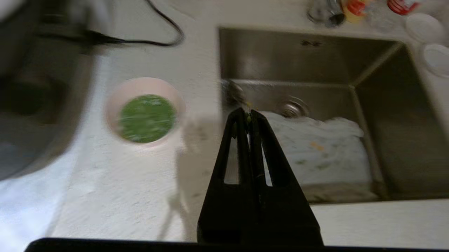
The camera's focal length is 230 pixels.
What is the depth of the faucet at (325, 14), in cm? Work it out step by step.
Actual span: about 8.0 cm
Edges: (307, 14), (343, 14)
Span in pixels = 343 - 307 = 36 px
Distance from the camera = focal length * actual span / span in pixels = 230 * 8.0 / 36 = 51.1 cm
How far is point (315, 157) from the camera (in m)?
0.63
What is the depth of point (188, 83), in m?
0.45
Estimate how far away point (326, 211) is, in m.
0.38
